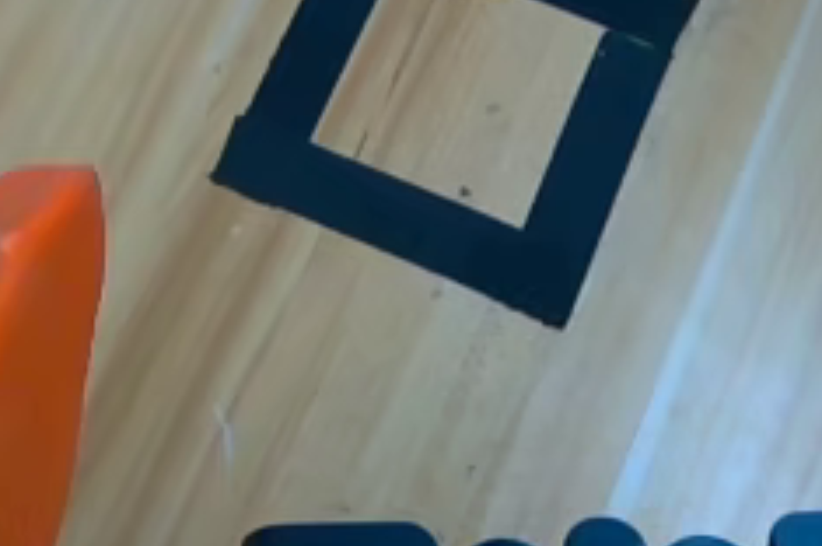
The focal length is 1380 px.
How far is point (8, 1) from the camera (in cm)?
39.6
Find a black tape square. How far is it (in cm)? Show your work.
Pixel: (526, 264)
Edge pixels: (290, 18), (628, 161)
Size in the image = √((628 - 290)² + (161 - 18)²) = 367 px
Actual size ≈ 10.2 cm
Depth = focal length × actual size / size in the image = 1380 × 10.2 / 367 = 38.4 cm
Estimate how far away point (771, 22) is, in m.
0.377
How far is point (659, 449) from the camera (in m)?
0.343
